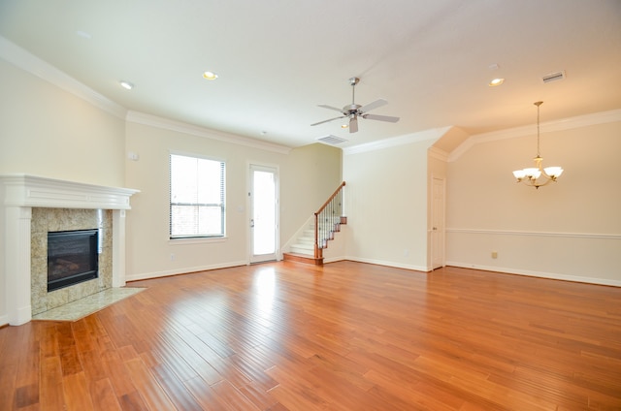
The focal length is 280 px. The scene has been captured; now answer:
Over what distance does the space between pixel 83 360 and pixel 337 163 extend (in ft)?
24.5

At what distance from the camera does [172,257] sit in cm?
532

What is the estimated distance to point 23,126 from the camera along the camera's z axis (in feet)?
10.3

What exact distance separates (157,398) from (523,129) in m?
7.10

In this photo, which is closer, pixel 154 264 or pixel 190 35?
pixel 190 35

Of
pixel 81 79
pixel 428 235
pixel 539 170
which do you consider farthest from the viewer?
pixel 428 235

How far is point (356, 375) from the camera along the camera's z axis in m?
2.13

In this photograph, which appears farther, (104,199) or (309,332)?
(104,199)

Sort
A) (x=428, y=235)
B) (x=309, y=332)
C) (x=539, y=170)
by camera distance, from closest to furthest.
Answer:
1. (x=309, y=332)
2. (x=539, y=170)
3. (x=428, y=235)

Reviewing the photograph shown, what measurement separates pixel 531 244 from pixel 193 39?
6.72 metres

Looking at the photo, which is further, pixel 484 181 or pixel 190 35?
pixel 484 181

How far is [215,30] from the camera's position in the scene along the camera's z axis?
2629 millimetres

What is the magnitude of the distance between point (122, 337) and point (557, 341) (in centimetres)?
427

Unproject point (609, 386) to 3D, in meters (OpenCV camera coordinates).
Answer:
(2.19, 1.32, 2.03)

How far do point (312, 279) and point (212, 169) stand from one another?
3124 mm

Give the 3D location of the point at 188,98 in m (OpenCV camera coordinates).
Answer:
(-1.83, -1.61, 4.17)

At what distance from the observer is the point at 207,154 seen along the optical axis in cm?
579

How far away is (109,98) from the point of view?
4.20 metres

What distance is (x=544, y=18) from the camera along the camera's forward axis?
95.3 inches

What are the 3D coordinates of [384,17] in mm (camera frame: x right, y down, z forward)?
(650, -1643, 2426)

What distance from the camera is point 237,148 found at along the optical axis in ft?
20.5

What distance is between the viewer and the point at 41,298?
10.9 ft

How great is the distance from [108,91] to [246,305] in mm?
3613
